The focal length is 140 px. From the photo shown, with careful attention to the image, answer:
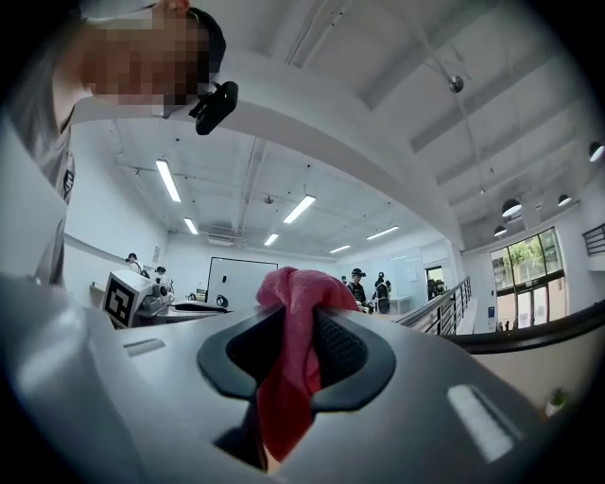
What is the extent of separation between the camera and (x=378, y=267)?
16.449ft

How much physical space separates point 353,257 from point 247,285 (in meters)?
4.829

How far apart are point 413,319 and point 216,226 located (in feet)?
18.896

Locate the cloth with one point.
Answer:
(294, 312)

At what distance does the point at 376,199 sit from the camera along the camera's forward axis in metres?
3.727

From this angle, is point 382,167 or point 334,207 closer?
point 382,167

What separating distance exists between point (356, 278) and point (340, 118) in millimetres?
2236

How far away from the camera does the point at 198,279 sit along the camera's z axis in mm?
4415

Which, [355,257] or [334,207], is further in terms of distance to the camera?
[355,257]

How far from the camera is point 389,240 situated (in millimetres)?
4934

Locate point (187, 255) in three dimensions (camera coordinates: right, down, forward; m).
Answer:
(-4.270, 0.710, 4.489)

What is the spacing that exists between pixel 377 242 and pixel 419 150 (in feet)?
12.552

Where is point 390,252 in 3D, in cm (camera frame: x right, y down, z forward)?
(332.8, 60.0, 479.8)

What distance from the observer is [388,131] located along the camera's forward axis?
75.76 inches

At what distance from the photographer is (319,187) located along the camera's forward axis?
3337 mm

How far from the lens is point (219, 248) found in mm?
5063

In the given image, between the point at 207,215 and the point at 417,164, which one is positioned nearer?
the point at 417,164

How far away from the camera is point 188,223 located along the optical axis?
3.458 m
